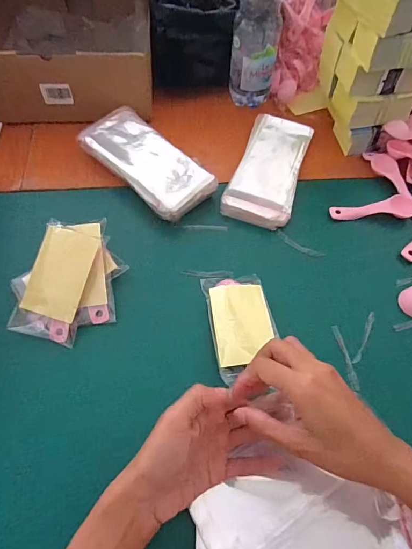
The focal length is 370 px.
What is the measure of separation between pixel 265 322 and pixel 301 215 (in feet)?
0.568

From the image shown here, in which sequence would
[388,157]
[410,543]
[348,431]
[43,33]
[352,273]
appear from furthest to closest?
[43,33] → [388,157] → [352,273] → [410,543] → [348,431]

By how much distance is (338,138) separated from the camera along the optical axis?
55.9 centimetres

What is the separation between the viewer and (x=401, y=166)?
0.526m

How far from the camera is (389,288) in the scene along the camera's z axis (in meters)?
0.436

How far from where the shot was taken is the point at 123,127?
1.647 feet

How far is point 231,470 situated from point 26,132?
0.520m

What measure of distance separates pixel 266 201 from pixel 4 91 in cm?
38.5

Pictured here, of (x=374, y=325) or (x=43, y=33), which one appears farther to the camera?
(x=43, y=33)

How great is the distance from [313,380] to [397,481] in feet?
0.259

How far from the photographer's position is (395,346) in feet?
1.316

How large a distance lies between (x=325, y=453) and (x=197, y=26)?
568 millimetres

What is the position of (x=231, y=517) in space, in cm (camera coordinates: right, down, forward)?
(2.1, 20.1, 30.7)

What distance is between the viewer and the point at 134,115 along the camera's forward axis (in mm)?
515

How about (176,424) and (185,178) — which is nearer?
(176,424)

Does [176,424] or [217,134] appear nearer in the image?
[176,424]

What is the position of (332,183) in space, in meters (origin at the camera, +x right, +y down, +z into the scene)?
(0.177, -0.127, 0.515)

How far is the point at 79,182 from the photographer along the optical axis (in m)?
0.504

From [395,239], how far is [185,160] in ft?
0.951

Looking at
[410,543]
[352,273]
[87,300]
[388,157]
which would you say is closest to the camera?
[410,543]

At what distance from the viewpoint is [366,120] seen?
0.515 metres

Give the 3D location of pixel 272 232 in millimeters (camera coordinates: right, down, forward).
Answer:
(85, -54, 470)

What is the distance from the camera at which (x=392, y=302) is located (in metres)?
0.430
